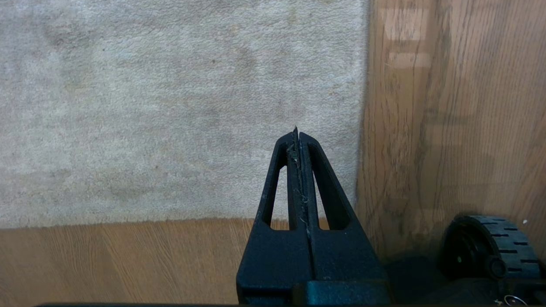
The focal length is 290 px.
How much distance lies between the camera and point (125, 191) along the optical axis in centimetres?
51.3

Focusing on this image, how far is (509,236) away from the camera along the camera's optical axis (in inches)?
16.38

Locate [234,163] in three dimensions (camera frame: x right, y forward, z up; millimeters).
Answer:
(-66, 480, -17)

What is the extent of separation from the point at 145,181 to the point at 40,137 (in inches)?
7.60

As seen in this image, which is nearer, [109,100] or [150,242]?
[109,100]

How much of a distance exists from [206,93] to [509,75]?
17.94 inches

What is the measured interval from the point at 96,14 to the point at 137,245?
42.3 centimetres

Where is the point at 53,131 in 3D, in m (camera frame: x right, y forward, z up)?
(-0.374, 0.480, 0.038)

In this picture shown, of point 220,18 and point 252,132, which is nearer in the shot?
point 220,18

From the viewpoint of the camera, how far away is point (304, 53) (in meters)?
0.411

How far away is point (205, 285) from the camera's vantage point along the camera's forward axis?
60.3 cm

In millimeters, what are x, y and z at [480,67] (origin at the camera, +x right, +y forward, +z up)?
(306, 420, 127)

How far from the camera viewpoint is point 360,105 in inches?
17.12

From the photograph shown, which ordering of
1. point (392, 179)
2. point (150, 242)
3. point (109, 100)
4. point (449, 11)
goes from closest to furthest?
point (449, 11)
point (109, 100)
point (392, 179)
point (150, 242)

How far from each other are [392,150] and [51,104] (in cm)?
56.6

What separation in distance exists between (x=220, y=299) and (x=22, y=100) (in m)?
0.524

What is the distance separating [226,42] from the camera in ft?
1.346

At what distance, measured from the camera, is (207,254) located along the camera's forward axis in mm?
572

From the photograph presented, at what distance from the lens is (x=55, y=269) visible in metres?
0.624

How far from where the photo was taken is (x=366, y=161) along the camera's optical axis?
0.485 m

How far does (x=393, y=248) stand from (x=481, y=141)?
248mm

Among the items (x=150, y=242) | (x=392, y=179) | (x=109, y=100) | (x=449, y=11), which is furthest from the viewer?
(x=150, y=242)

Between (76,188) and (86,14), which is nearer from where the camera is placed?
(86,14)
